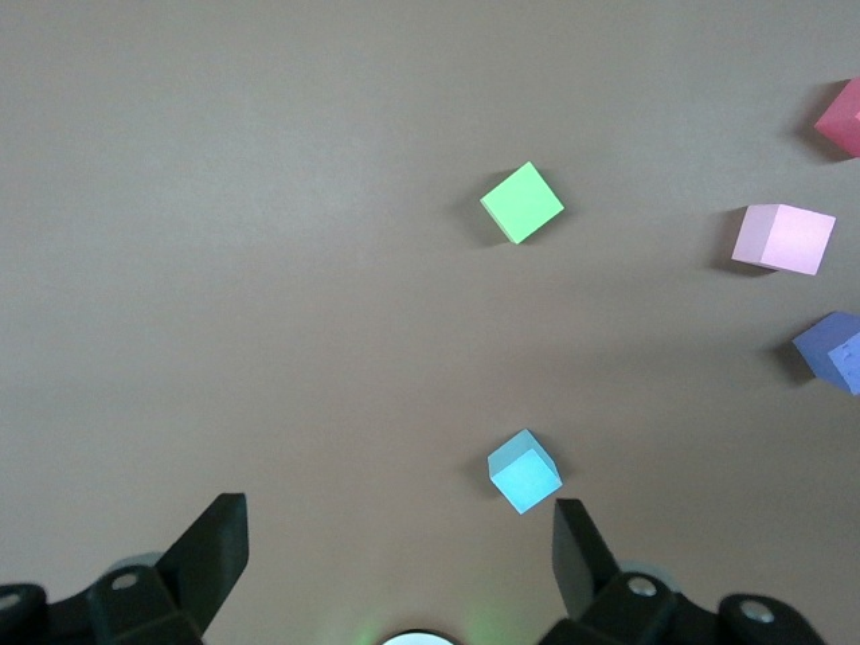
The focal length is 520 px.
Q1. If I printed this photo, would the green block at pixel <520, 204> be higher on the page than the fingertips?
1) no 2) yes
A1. 2

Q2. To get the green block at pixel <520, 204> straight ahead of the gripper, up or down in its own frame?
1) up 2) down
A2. 1

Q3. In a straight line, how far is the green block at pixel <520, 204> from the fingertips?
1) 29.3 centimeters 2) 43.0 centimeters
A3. 2

